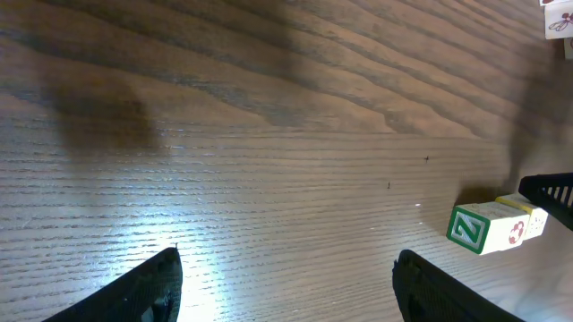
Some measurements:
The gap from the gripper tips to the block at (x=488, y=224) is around 19.1 centimeters.
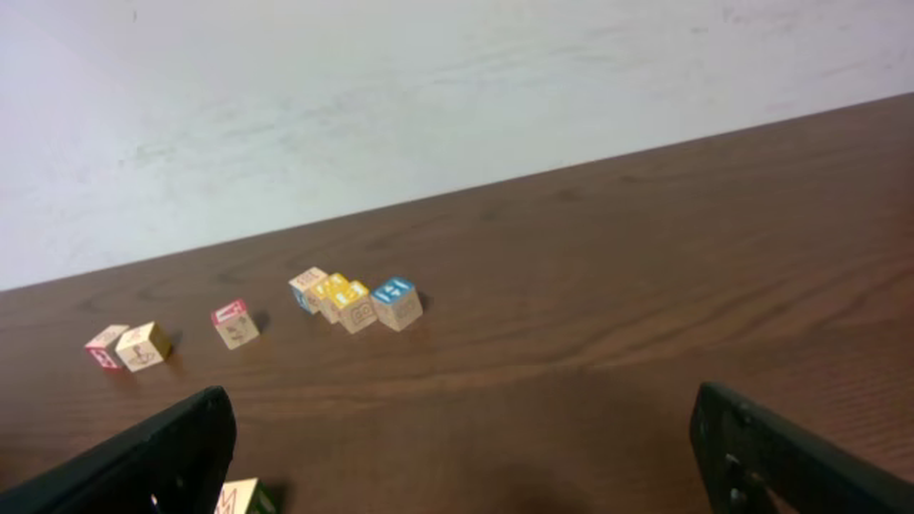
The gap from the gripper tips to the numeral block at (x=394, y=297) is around 29.0 centimeters.
